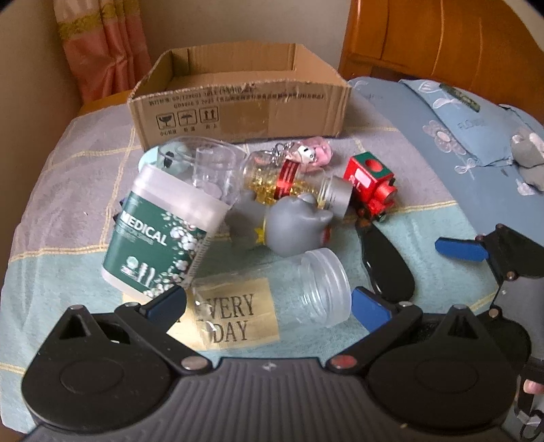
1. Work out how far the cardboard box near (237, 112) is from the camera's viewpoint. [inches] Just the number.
10.1
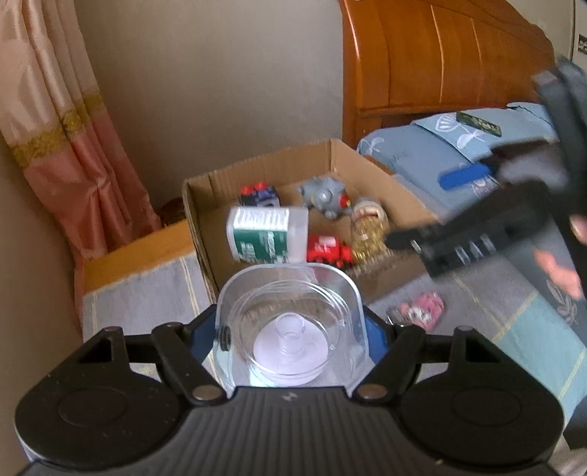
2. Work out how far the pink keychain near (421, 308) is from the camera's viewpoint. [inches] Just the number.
10.5
